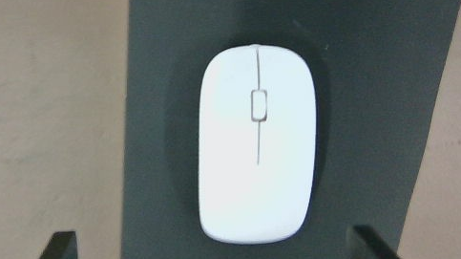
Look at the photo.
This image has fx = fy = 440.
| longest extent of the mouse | 4 inches |
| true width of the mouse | 2 inches |
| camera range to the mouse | 9 inches |
